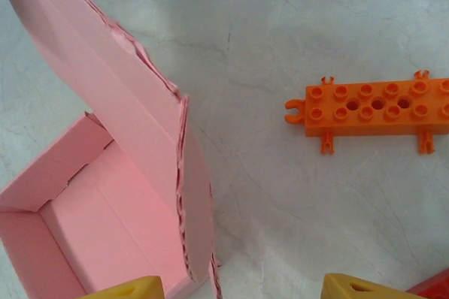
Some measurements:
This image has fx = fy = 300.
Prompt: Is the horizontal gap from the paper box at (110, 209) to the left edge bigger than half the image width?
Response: No

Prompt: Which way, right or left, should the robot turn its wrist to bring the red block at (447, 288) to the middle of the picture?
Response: Right

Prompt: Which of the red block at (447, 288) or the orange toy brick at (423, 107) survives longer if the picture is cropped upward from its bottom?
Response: The orange toy brick

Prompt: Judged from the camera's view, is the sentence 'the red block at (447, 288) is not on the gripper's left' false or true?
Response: True

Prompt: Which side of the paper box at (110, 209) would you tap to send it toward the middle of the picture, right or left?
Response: Left

